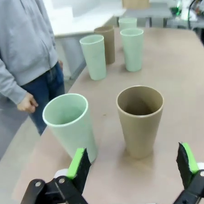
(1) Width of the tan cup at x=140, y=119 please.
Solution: Roughly 7.1 cm
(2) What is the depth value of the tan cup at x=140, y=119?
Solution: Roughly 26.8 cm
